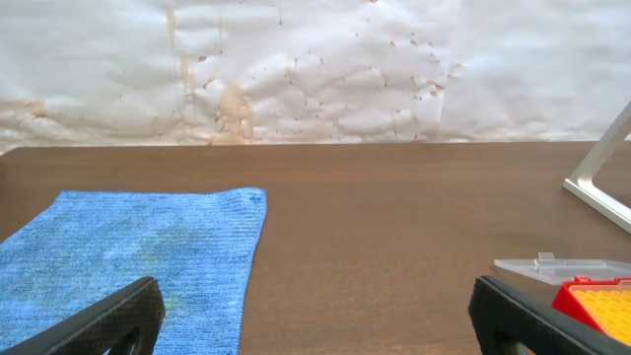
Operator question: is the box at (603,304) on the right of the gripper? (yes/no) yes
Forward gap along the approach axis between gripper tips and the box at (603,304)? About 4.2 inches.
